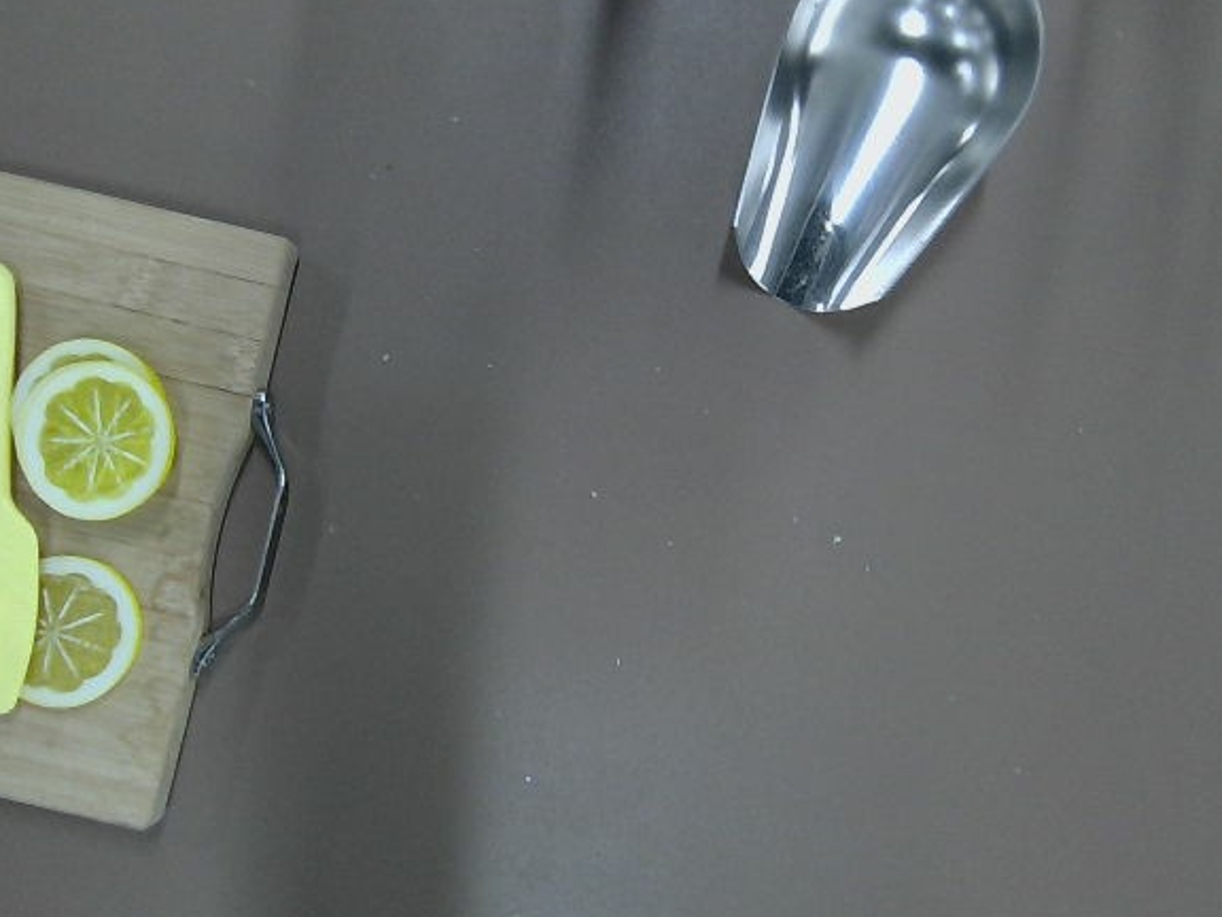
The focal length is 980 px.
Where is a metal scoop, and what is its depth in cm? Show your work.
Position in the image: (883, 132)
Edge pixels: (766, 88), (990, 162)
Apparent size = √((990 − 766)² + (162 − 88)²) = 236 px
Real size ≈ 9.2 cm
Depth = focal length × real size ÷ apparent size = 980 × 9.2 ÷ 236 = 38.2 cm
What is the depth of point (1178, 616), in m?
0.41
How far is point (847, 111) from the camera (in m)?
0.39
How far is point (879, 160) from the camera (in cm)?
38.9
